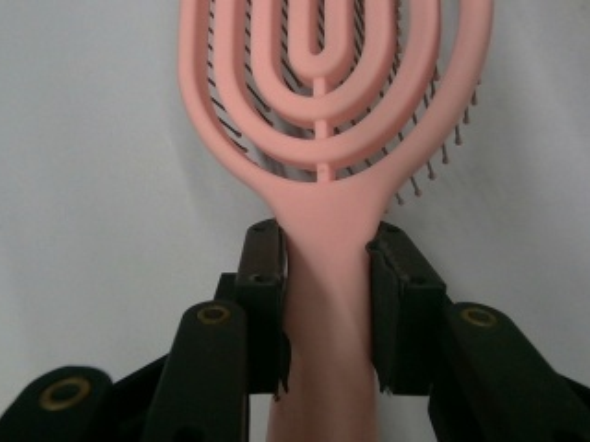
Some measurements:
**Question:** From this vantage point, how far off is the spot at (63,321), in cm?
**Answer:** 12.7cm

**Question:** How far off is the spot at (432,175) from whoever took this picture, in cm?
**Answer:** 12.4cm

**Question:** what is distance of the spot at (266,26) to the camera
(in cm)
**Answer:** 8.4cm

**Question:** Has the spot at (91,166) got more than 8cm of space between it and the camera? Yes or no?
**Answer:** yes

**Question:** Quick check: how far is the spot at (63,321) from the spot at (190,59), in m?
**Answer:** 0.095m

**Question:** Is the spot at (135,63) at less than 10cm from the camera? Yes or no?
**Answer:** no

